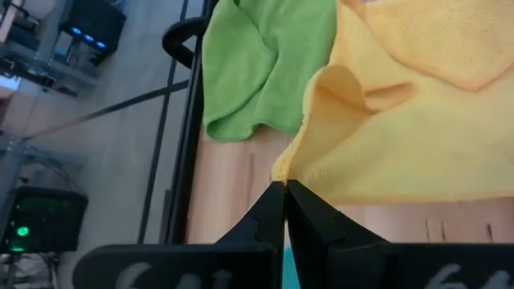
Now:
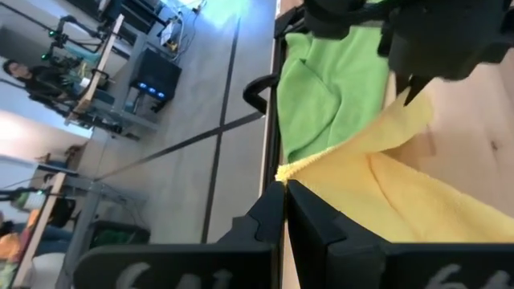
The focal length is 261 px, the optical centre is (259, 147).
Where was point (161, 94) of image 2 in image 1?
[100, 44]
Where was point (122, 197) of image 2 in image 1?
[54, 159]
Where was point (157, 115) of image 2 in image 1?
[98, 68]
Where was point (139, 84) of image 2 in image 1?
[72, 29]
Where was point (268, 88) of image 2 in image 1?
[194, 36]
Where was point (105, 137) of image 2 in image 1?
[35, 90]
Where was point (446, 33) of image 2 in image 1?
moved
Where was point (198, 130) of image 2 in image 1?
[144, 89]
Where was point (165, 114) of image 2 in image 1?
[106, 68]
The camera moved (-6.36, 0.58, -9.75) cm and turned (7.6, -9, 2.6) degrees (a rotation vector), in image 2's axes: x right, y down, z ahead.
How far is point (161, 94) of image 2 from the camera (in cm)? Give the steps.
In image 1: (100, 44)
Lens distortion: small
Corrected for the turn = (100, 44) rotated by (-7.6, 9, -2.6) degrees = (153, 94)
Disparity in x = 153 - 161 = -8 px, too small to triangulate
Estimated depth ~ 320.0 cm
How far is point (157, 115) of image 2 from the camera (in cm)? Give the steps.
In image 1: (98, 68)
Lens distortion: small
Corrected for the turn = (98, 68) rotated by (-7.6, 9, -2.6) degrees = (151, 115)
Disparity in x = 151 - 157 = -6 px, too small to triangulate
Estimated depth ~ 344.2 cm
